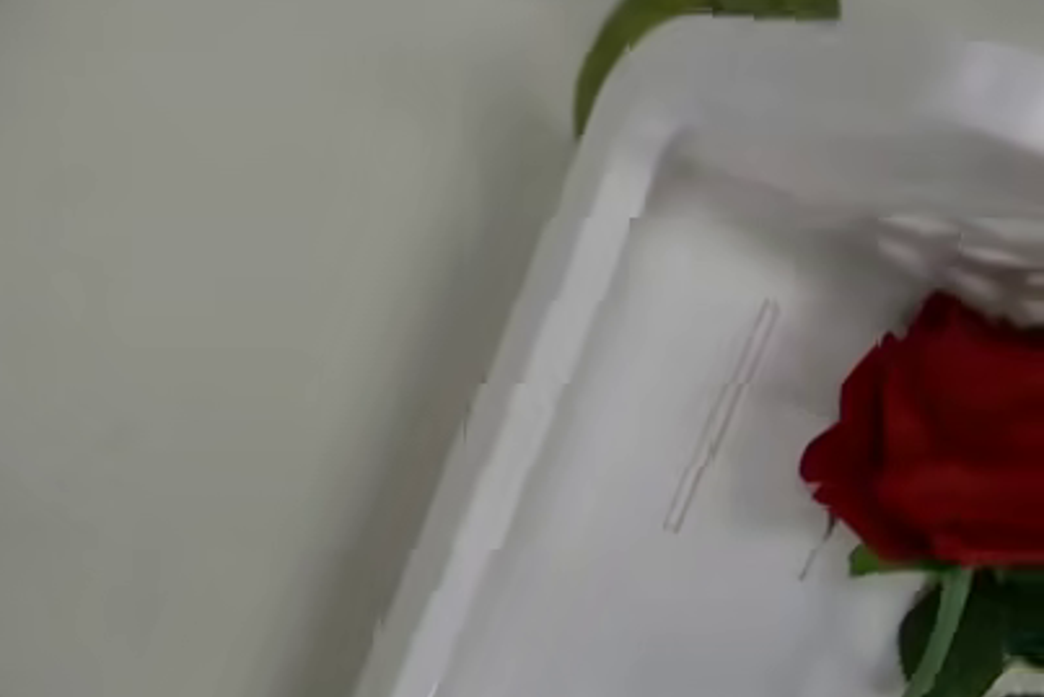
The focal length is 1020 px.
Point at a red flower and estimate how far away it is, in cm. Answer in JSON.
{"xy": [946, 439], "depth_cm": 27.8}
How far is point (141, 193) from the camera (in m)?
0.277
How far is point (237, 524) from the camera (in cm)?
30.6
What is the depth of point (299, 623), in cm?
31.7
